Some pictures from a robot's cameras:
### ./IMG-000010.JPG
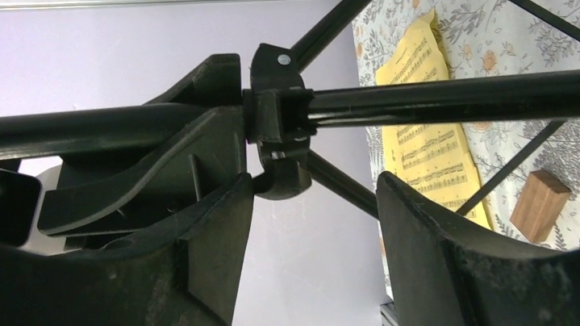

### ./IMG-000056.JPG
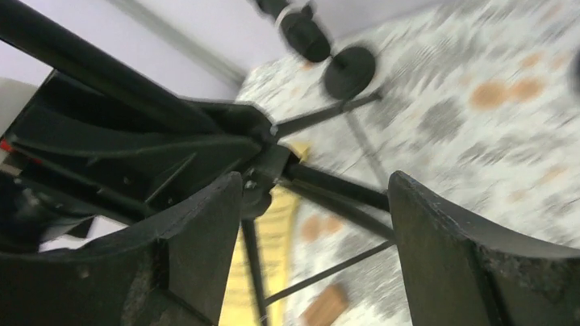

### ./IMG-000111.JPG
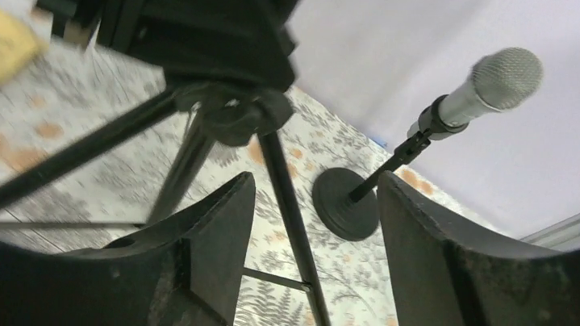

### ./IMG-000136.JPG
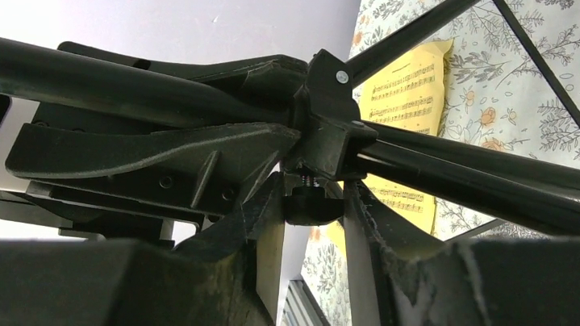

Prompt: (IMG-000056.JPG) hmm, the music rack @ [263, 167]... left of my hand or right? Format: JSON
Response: {"result": "left"}

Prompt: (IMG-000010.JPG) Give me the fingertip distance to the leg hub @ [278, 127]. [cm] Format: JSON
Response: {"result_cm": 3.1}

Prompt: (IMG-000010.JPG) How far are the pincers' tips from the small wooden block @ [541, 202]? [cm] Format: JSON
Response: {"result_cm": 23.8}

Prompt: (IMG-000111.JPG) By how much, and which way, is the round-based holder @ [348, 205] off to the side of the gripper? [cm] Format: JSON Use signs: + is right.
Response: {"right_cm": 4.3}

